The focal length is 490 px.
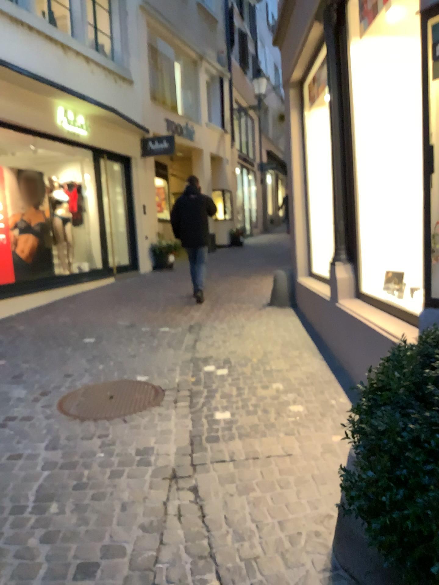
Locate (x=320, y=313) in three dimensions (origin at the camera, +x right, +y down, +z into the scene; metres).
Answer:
(0.93, 0.25, 4.47)

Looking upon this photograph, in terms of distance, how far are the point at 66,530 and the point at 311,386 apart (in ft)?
6.36

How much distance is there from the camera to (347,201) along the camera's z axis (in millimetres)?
3721

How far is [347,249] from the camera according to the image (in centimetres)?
377

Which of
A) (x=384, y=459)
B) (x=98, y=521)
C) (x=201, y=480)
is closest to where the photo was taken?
(x=384, y=459)

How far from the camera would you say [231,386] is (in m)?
3.58

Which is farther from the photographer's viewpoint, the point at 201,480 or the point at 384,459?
the point at 201,480

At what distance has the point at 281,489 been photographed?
2229mm

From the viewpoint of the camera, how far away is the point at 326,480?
7.40ft

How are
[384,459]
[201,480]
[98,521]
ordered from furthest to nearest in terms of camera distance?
1. [201,480]
2. [98,521]
3. [384,459]

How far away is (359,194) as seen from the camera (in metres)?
3.71

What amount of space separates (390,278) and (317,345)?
1043 millimetres

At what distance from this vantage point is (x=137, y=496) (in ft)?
7.39

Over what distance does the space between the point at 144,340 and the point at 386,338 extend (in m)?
2.64

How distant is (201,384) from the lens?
368cm

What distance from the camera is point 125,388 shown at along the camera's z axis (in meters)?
3.61

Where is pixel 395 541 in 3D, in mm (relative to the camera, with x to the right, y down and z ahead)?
(341, 493, 944)

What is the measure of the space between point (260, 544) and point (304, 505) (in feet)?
0.94

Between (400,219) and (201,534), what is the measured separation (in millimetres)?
2650

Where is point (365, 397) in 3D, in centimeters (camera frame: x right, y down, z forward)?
(33, 25, 110)

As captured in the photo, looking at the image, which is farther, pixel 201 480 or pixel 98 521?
pixel 201 480

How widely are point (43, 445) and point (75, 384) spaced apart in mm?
968
